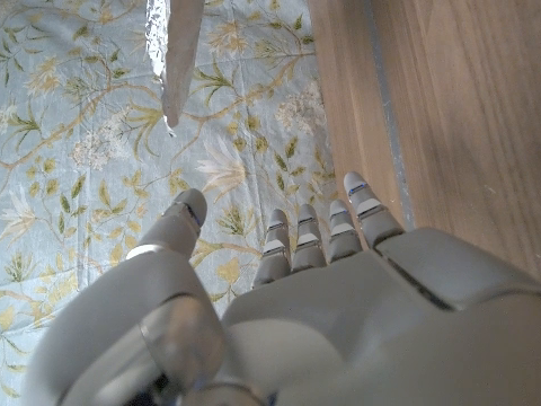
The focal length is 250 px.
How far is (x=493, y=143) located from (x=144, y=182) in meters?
0.514

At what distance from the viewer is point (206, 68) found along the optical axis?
57.3 cm

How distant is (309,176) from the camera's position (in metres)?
0.523

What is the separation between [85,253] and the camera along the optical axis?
1.532 ft

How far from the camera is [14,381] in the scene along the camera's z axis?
439 mm

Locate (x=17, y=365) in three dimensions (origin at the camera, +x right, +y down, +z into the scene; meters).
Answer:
(-0.459, 0.272, 0.444)

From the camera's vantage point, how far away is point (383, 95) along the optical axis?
0.930 ft

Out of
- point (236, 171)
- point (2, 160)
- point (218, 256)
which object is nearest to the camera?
point (218, 256)

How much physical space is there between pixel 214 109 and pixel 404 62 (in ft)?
1.301

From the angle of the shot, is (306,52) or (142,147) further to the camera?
(306,52)

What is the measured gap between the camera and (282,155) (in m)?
0.524

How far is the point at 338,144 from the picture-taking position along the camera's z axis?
19.17 inches

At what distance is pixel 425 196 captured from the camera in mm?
229

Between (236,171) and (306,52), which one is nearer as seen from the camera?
(236,171)

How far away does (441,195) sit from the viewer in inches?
8.20

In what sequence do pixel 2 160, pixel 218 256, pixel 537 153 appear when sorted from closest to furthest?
pixel 537 153
pixel 218 256
pixel 2 160

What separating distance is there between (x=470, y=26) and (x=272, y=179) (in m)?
0.374

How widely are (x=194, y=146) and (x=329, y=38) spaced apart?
316 millimetres

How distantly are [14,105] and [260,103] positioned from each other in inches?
23.07

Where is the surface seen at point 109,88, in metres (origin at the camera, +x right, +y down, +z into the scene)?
(-0.362, -0.236, 0.568)

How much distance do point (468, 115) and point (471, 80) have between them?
0.78 inches

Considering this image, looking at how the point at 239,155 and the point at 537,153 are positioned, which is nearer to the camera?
the point at 537,153

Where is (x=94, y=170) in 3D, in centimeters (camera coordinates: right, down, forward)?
(-36.0, -6.0, 50.9)
